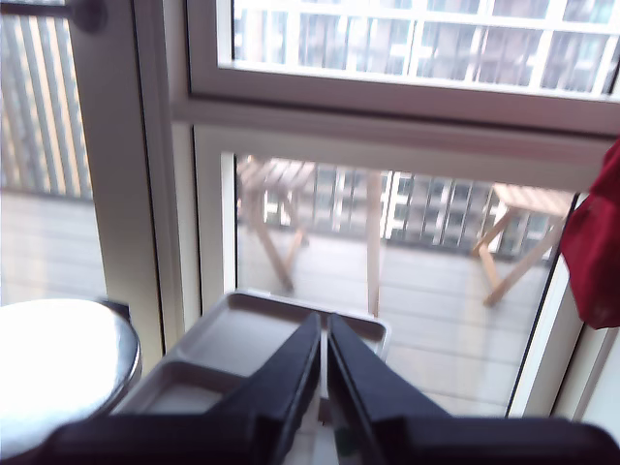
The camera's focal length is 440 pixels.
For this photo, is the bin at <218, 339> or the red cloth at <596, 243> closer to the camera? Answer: the red cloth
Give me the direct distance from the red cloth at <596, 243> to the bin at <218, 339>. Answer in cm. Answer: about 43.5 cm
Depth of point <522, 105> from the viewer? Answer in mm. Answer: about 619 mm
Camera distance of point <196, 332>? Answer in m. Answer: about 0.573 m
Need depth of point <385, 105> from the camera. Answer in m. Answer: about 0.650 m
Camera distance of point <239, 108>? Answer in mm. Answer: about 660 mm
